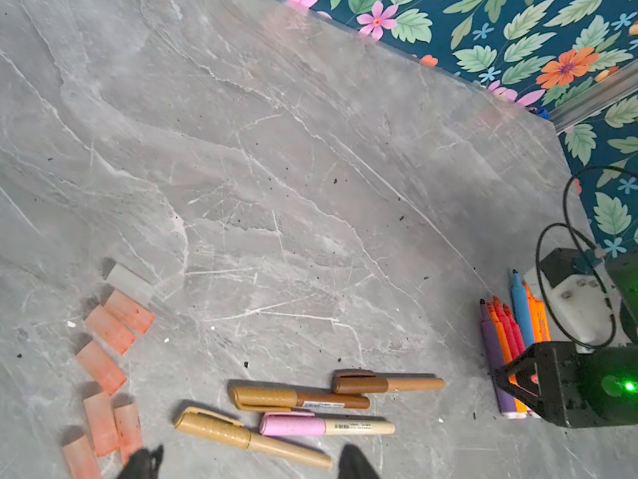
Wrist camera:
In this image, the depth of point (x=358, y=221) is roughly 467 millimetres.
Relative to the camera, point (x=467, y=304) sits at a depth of 526 millimetres.
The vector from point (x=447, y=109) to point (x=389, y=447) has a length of 474 millimetres.
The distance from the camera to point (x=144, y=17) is 391 millimetres.
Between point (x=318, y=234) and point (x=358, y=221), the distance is 61 millimetres.
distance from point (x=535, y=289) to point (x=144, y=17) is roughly 590 millimetres
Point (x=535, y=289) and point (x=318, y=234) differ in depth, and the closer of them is point (x=318, y=234).
